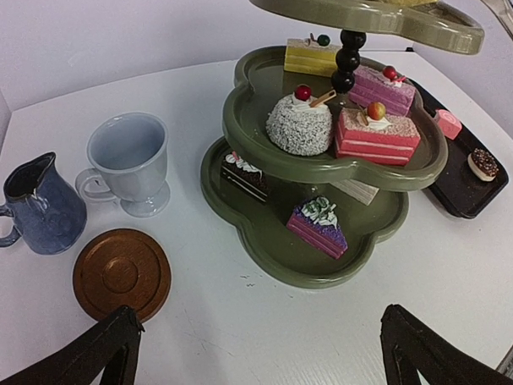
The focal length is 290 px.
[request] To back off from the white cup at 127,150, should the gripper head left or right in the camera's view?
[reply] right
[request] Would a robot be mistaken if it reported that the white cup at 127,150 appears left of the dark-blue cup at 46,207 in the camera image?
[reply] yes
[request] Scanning sideways across the image, starting from which edge, left or right, would the olive-green three-tier stand at 341,3 turn up sooner?
[reply] right
